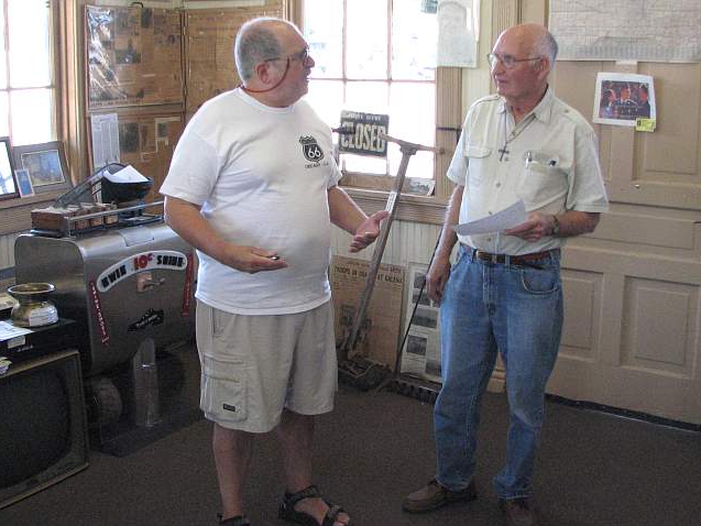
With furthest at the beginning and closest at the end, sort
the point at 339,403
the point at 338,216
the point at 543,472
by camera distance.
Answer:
the point at 339,403 > the point at 543,472 > the point at 338,216

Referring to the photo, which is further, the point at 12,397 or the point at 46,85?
the point at 46,85

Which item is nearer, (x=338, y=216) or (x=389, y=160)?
(x=338, y=216)

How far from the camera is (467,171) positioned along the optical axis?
8.88 feet

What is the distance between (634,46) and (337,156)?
1.45 m

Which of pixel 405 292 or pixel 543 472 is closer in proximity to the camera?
pixel 543 472

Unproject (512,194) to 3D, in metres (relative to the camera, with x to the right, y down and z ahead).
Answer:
(0.45, -0.19, 2.54)

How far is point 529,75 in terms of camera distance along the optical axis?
8.17 feet

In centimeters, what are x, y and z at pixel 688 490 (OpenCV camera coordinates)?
(112, 76, 305)

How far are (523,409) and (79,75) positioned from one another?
251 cm

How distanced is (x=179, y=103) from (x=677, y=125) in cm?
240

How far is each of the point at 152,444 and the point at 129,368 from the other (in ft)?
1.75

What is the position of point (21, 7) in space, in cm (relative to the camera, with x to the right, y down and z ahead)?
(-139, -108, 387)

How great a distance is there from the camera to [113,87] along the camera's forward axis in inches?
165

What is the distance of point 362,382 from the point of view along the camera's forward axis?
3932 mm

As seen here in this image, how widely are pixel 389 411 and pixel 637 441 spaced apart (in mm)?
967

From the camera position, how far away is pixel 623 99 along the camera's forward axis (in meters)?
3.42

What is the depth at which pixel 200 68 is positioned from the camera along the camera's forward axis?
4502 millimetres

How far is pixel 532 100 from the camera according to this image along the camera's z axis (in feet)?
8.34

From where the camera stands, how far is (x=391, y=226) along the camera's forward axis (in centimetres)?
402

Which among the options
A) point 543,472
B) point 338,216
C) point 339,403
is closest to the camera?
point 338,216

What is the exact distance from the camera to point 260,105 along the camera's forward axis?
7.88 feet

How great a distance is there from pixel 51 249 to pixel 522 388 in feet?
5.92
